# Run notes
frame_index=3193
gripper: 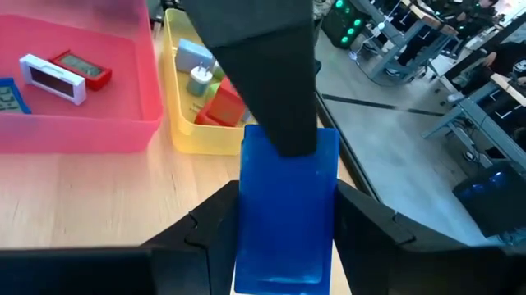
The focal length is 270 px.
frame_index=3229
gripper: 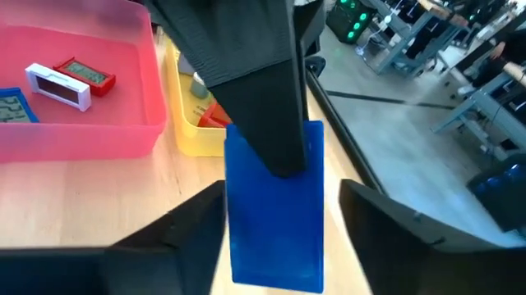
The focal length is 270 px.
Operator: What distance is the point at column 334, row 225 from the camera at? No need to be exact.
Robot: About 39cm.
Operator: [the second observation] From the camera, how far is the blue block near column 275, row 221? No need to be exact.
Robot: It's roughly 10cm from the lens.
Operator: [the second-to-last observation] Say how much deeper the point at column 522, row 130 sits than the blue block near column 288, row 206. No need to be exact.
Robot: Something like 210cm.
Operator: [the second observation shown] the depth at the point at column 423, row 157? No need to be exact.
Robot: Roughly 233cm from the viewpoint.
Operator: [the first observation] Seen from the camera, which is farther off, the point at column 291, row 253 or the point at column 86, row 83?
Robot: The point at column 86, row 83 is deeper.
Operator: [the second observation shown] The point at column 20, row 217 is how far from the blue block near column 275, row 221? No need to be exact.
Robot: That's roughly 27cm.
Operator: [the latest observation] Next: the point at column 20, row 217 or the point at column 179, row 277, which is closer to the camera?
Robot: Closer: the point at column 179, row 277
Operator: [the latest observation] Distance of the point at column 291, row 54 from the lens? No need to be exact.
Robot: Roughly 8cm.
